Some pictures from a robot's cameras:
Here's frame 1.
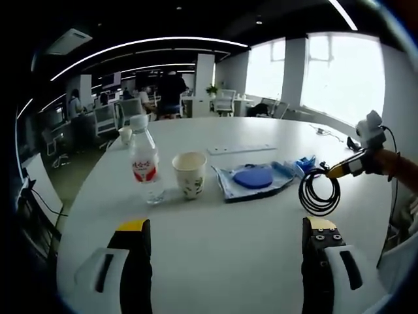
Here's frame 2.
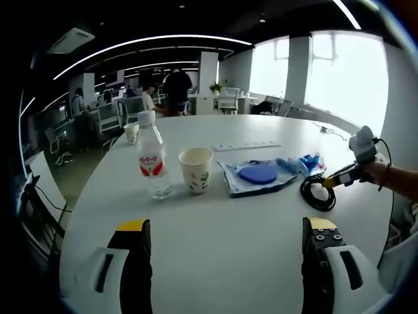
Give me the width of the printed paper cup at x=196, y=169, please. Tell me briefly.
That'd be about 5.5 cm.
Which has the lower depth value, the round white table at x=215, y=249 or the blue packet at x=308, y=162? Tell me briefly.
The round white table is in front.
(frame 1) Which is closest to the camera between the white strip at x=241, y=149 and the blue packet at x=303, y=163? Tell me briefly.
The blue packet, by the look of it.
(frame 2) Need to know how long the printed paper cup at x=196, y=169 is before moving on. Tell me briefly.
9.9 cm, roughly.
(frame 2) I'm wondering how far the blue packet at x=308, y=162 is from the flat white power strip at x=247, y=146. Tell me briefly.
They're about 23.9 cm apart.
